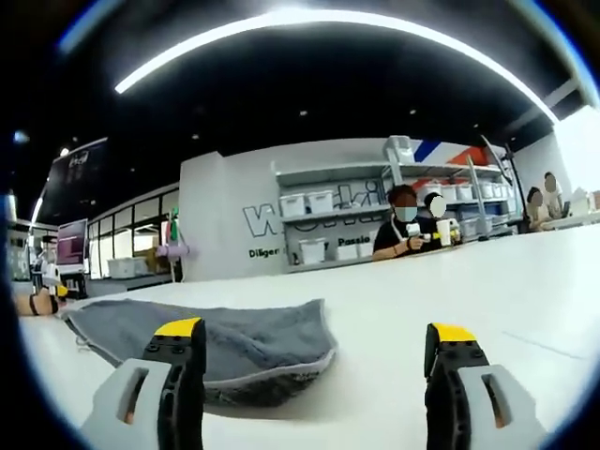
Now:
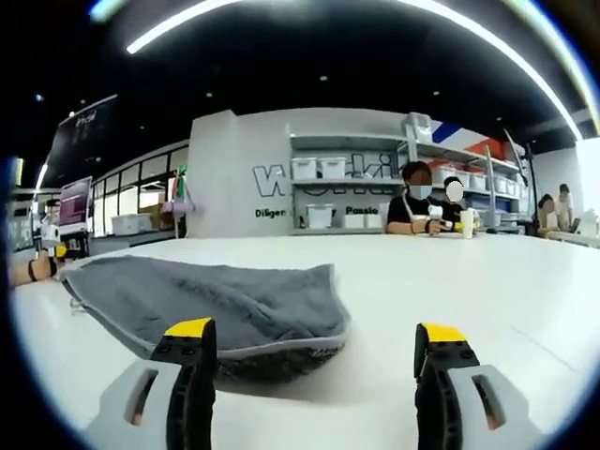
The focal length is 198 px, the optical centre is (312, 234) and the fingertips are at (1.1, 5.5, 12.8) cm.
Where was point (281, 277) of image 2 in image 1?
[275, 315]
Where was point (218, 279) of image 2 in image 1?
[216, 321]
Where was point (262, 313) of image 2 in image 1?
[256, 349]
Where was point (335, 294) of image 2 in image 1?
[325, 326]
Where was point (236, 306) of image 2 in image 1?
[234, 343]
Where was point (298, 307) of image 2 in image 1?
[290, 340]
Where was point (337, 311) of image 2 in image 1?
[327, 341]
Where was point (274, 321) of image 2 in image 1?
[267, 355]
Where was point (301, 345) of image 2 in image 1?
[287, 372]
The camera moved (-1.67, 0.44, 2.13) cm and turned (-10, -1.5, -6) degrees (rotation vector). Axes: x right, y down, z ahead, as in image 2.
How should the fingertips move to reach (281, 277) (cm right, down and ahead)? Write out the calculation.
Same point in image 1: (275, 315)
Lens distortion: small
Corrected for the turn = (275, 315) rotated by (10, 1.5, 6) degrees = (276, 273)
Parallax in x = 276 - 281 = -5 px, too small to triangulate
Depth by eye ≈ 34.0 cm
Right of the camera ≈ -5.4 cm
Down from the camera ≈ 7.6 cm
Offset = (right, down, depth) - fingertips = (-5.4, 7.6, 34.0) - (1.1, 5.5, 12.8) = (-6.5, 2.1, 21.2) cm
Between the fingers? no
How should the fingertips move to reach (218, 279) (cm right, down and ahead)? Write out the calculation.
Same point in image 1: (216, 321)
Lens distortion: too large to triangulate
Depth by eye ≈ 30.5 cm
Right of the camera ≈ -16.0 cm
Down from the camera ≈ 7.7 cm
Offset = (right, down, depth) - fingertips = (-16.0, 7.7, 30.5) - (1.1, 5.5, 12.8) = (-17.1, 2.2, 17.7) cm
Between the fingers? no
